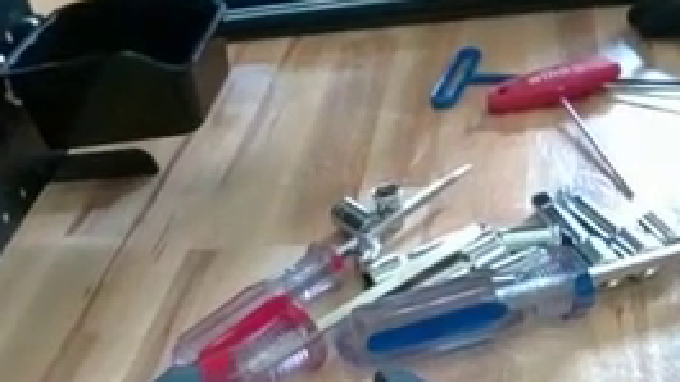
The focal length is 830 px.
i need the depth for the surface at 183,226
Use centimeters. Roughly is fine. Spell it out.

forty-eight centimetres

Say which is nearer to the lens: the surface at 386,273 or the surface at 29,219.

the surface at 386,273

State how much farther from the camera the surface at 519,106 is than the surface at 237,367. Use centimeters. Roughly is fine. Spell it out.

eighteen centimetres

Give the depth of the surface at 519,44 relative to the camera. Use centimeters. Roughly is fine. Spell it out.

sixty centimetres

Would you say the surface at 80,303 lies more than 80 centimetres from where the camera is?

no

